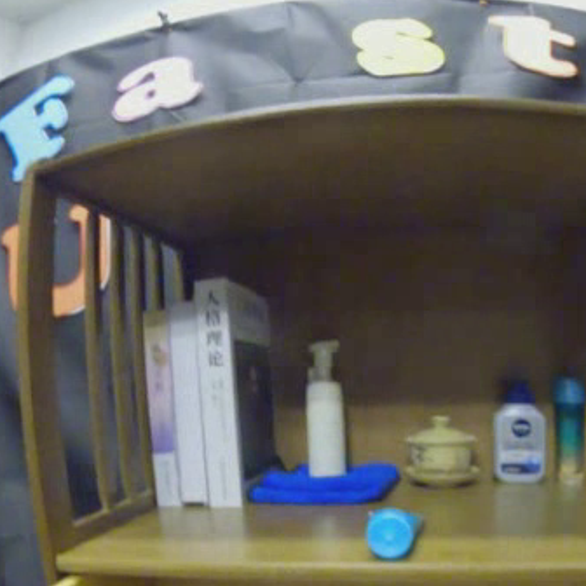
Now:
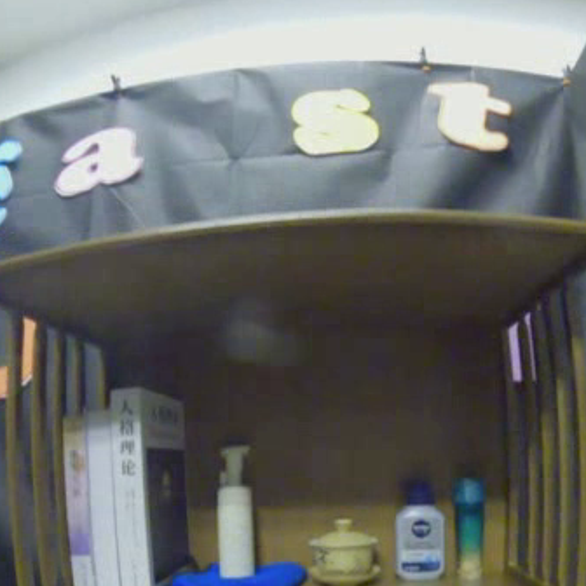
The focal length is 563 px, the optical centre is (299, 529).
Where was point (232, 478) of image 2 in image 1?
[322, 374]
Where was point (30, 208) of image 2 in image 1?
[88, 135]
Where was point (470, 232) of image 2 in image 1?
[569, 124]
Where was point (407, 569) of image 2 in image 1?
[506, 471]
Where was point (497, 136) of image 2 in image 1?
[566, 64]
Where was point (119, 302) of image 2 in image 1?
[196, 195]
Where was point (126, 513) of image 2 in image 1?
[213, 407]
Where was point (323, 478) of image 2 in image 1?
[413, 382]
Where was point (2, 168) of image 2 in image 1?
[55, 101]
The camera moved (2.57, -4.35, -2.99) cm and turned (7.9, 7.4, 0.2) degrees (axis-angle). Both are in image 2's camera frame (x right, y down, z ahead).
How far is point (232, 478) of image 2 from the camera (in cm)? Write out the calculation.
In image 1: (322, 374)
Lens distortion: too large to triangulate
Estimated depth ≈ 70.2 cm
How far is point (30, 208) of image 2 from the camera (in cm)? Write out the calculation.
In image 1: (88, 135)
Lens distortion: too large to triangulate
Estimated depth ≈ 100.5 cm
